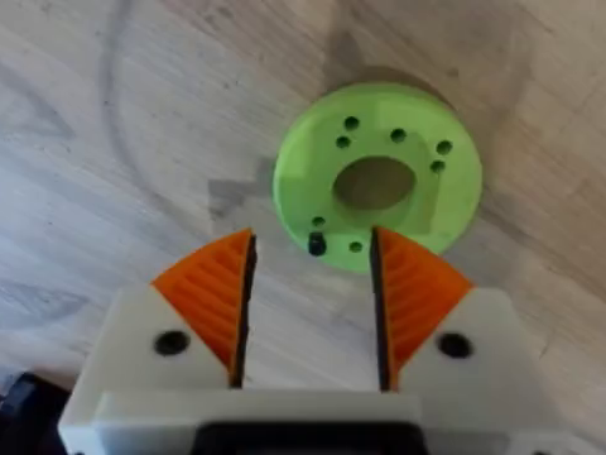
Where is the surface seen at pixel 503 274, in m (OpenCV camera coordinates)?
(0.104, 0.025, 0.241)

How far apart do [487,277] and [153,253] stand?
178 millimetres

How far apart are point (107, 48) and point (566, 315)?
0.264 meters

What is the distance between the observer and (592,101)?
0.187 meters

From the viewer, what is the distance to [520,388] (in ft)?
0.406

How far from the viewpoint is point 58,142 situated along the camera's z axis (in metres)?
0.215

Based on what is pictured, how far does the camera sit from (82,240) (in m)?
0.248

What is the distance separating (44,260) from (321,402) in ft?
0.691

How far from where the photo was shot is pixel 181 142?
0.691 ft

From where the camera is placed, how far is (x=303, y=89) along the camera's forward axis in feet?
0.630

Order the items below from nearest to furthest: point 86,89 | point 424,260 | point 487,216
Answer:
point 424,260 < point 86,89 < point 487,216

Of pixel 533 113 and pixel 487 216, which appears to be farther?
pixel 487 216

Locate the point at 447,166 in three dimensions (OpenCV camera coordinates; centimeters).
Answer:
(5.9, -2.5, 19.0)

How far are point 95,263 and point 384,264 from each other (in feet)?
0.550

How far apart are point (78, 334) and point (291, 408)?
0.754 feet

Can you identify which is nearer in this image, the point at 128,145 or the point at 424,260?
the point at 424,260

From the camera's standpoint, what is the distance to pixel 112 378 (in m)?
0.131

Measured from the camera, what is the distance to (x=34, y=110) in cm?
20.6

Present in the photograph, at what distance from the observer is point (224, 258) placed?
175 millimetres

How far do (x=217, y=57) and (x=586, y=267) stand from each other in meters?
0.205

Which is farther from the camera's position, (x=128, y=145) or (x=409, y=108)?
(x=128, y=145)

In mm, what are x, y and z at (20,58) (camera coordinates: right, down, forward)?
(-119, -71, 193)

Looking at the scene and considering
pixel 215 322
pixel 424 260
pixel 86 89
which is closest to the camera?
pixel 215 322
